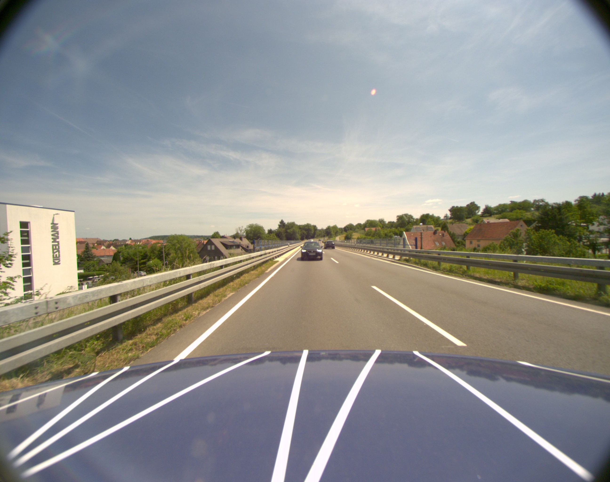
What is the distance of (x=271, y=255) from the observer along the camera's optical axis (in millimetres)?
14655

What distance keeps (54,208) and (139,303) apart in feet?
164

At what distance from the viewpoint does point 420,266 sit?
39.2 ft

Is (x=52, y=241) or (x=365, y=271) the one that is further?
(x=52, y=241)

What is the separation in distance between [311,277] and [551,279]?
7.65 m

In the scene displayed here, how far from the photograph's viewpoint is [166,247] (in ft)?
259

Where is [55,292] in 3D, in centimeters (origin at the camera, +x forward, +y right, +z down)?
(3520, -4126, 812)

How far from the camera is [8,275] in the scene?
447cm

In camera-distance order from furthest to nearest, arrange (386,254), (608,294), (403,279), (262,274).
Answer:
1. (386,254)
2. (262,274)
3. (403,279)
4. (608,294)

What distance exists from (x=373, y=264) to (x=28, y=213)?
49.9 metres

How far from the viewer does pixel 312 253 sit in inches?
699

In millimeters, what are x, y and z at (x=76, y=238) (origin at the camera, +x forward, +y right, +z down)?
(38689, -41429, -976)

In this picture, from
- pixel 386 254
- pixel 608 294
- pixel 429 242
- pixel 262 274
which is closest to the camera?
pixel 608 294

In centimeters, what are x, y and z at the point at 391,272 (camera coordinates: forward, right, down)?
(1117, 445, 150)

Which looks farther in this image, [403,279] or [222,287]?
[403,279]

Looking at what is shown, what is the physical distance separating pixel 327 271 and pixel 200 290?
7.53m

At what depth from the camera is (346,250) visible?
3162 centimetres

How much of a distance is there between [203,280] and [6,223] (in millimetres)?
45658

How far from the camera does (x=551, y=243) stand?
119 ft

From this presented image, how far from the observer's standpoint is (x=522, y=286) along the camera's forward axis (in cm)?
692

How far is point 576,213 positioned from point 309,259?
336ft

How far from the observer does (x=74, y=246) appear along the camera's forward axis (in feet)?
126
